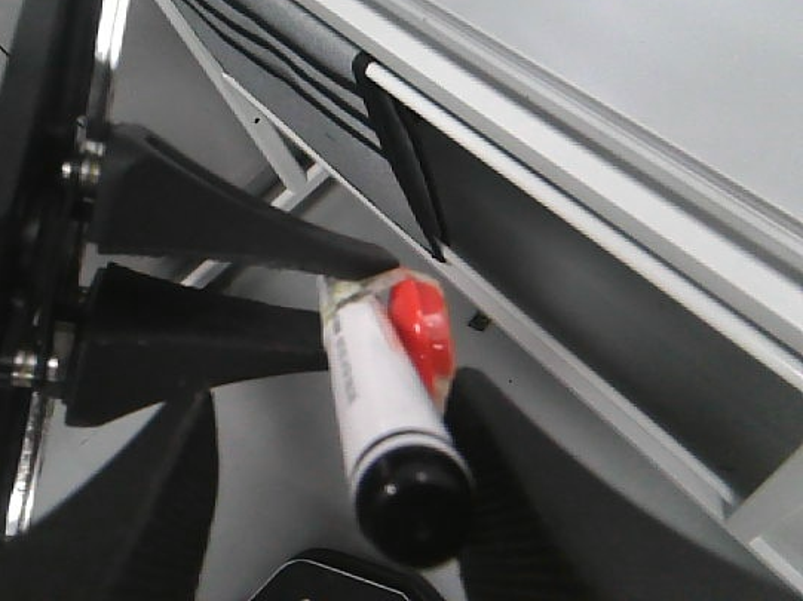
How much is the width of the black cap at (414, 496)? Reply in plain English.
The black cap at (414, 496) has a width of 14mm.
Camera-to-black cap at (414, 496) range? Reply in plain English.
The distance between the lens and the black cap at (414, 496) is 89mm.
